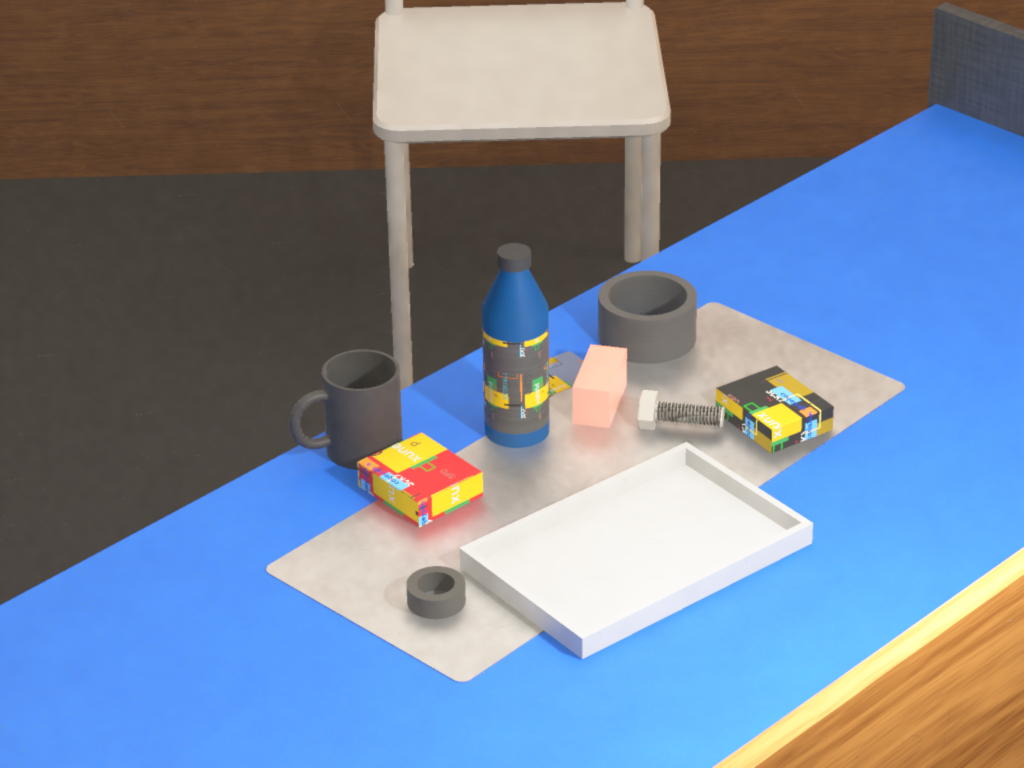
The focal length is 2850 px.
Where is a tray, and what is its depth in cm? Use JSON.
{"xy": [634, 548], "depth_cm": 246.0}
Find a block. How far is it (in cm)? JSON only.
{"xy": [599, 386], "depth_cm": 261.3}
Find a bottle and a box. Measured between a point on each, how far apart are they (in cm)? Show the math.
Bottle: pixel (515, 353), depth ≈ 254.7 cm
Box: pixel (775, 409), depth ≈ 259.9 cm
Offset across the image ≈ 24.2 cm
Depth offset = 259.9 - 254.7 = 5.2 cm
Distance = √(offset across the image² + depth offset²) = √(24.2² + 5.2²) = 24.8 cm
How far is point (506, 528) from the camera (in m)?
2.457
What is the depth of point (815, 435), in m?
2.607
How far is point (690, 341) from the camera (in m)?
2.733
